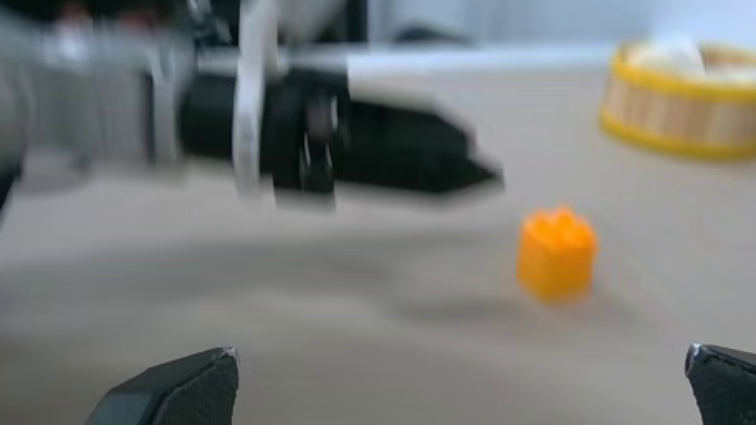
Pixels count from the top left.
[request] Does the small yellow-orange studded plastic cube fit in 0.9 in of space side to side? (yes/no)
[reply] no
[request] How far does the small yellow-orange studded plastic cube lie from the point of view of this shot?
[reply] From the lens, the small yellow-orange studded plastic cube is about 14.3 in away.
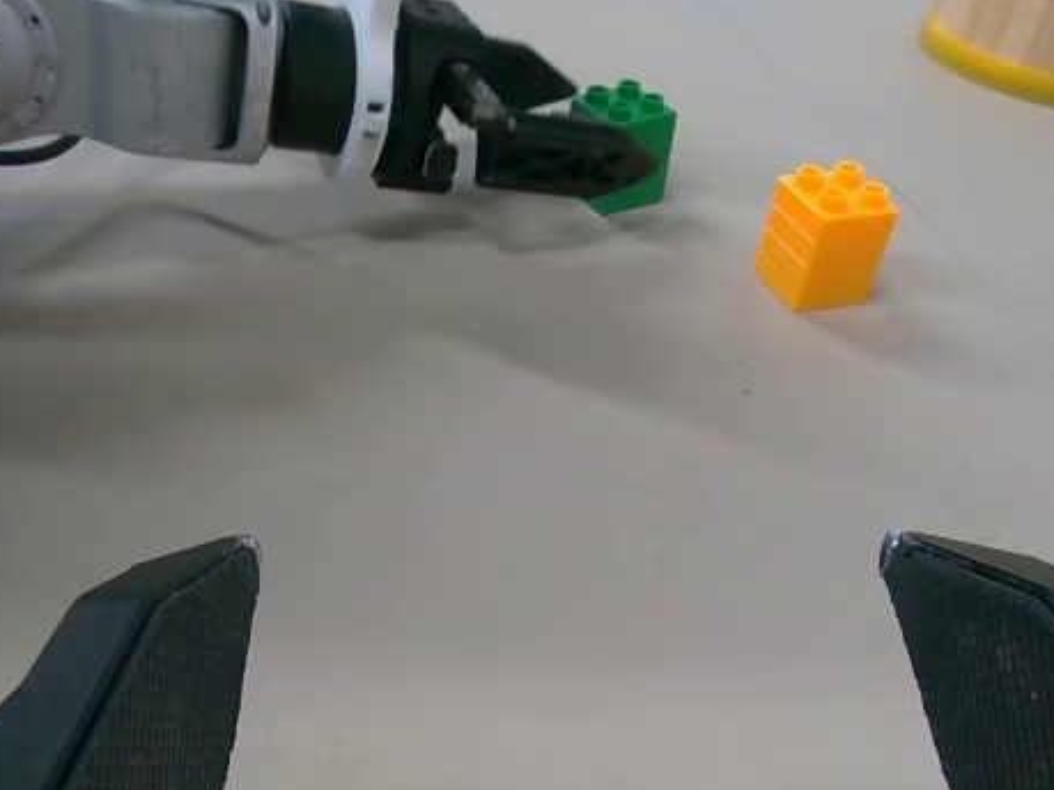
[request] How far does the small yellow-orange studded plastic cube lie from the point of view of this shot?
[reply] From the lens, the small yellow-orange studded plastic cube is about 12.4 in away.
